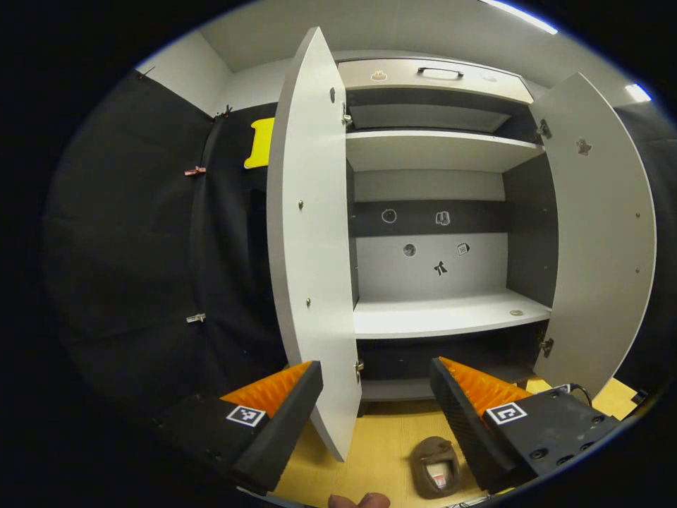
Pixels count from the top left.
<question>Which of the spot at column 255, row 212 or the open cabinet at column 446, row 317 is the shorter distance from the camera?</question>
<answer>the open cabinet at column 446, row 317</answer>
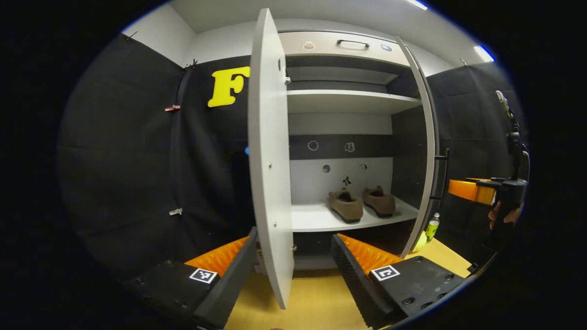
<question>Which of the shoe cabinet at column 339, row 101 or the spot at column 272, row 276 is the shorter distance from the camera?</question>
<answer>the spot at column 272, row 276</answer>
